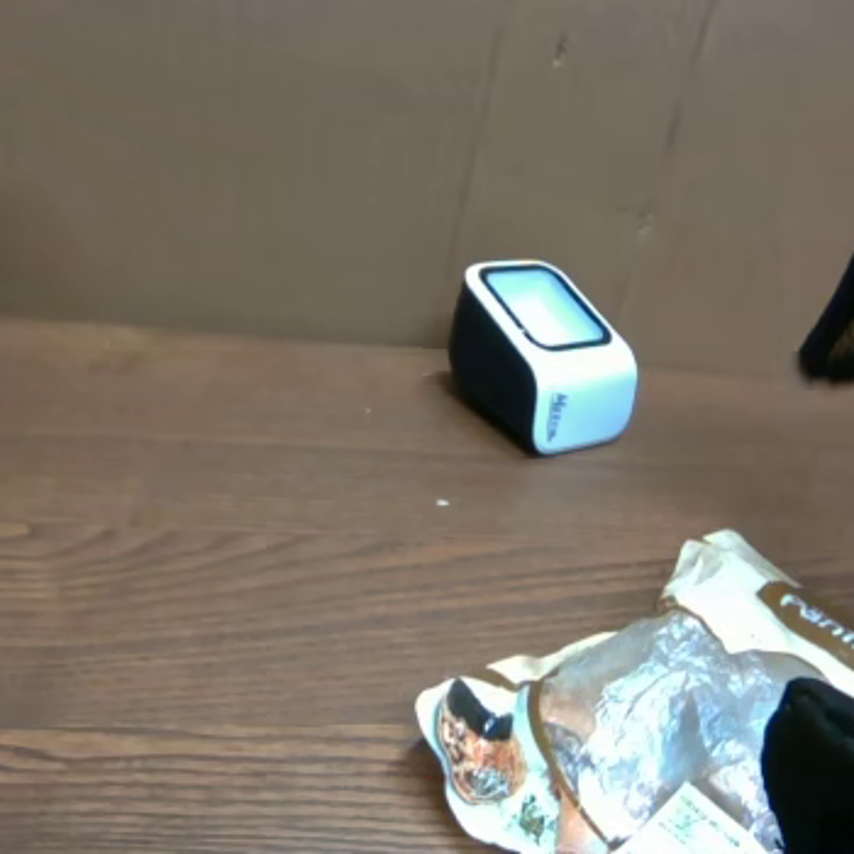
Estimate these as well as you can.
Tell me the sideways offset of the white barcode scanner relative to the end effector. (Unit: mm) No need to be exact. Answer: right: 122
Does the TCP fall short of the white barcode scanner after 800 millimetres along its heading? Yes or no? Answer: No.
